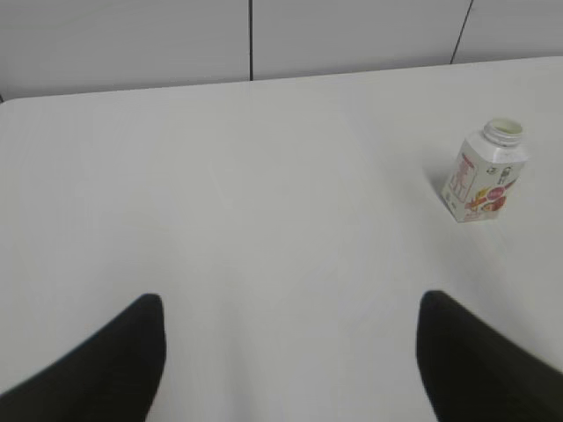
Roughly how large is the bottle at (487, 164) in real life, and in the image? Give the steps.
Actual size ~ 12.4 cm
Opposite edges: (461, 221), (509, 120)
Size in pixels = sqrt((509 - 461)**2 + (221 - 120)**2) = 112 px
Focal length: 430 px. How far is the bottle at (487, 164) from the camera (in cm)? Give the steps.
Depth = focal length * actual size / size in pixels = 430 * 12.4 / 112 = 47.6 cm
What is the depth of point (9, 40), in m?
0.64
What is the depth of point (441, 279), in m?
0.46
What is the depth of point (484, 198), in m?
0.48
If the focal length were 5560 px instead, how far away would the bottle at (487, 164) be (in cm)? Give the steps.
Depth = focal length * actual size / size in pixels = 5560 * 12.4 / 112 = 615.6 cm
